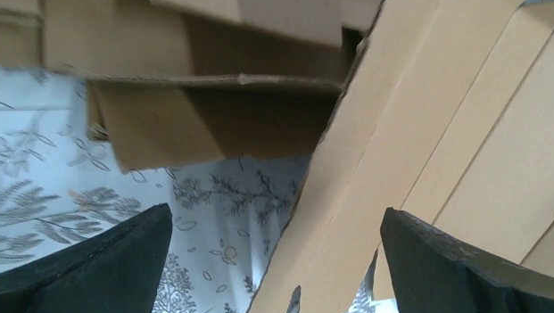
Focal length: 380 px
Of the spot at (78, 308) and the spot at (22, 260), the one nearer the lens is the spot at (78, 308).
Measured from the camera, the closer of the spot at (193, 65) and the spot at (225, 165) is the spot at (193, 65).
The spot at (99, 223) has a depth from the camera of 19.5 cm.
